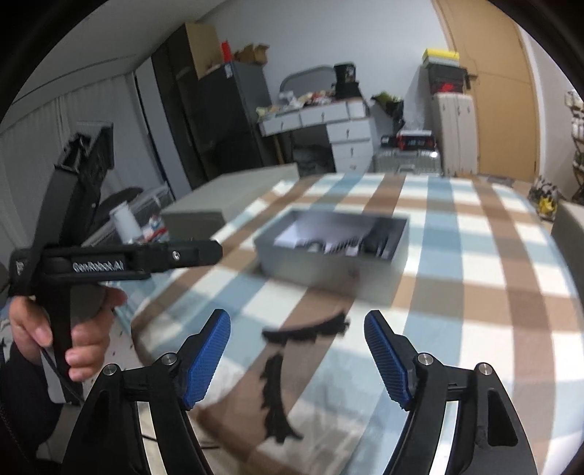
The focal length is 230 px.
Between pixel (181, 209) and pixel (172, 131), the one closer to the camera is pixel (181, 209).
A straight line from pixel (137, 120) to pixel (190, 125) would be 1.23 m long.
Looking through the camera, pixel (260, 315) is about 0.26 m away.
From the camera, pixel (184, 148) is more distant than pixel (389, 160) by 1.04 m.
